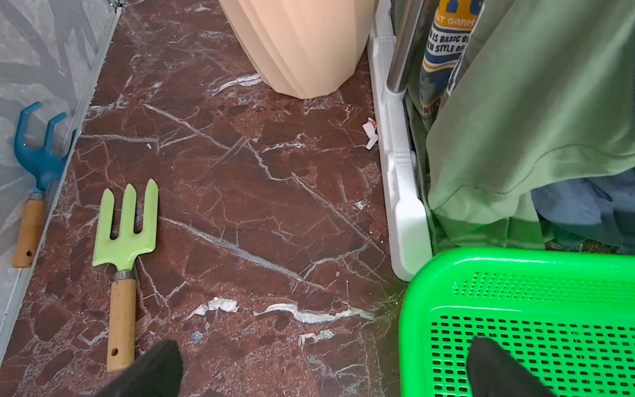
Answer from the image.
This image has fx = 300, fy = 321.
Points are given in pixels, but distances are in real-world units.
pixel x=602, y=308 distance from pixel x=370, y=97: 32.5 cm
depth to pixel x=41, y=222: 39.8 cm
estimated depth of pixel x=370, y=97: 40.6 cm
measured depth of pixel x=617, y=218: 33.0 cm
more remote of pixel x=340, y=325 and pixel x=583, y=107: Pixel x=340, y=325
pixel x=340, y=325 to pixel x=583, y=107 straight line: 26.7 cm
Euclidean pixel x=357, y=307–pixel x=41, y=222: 41.0 cm
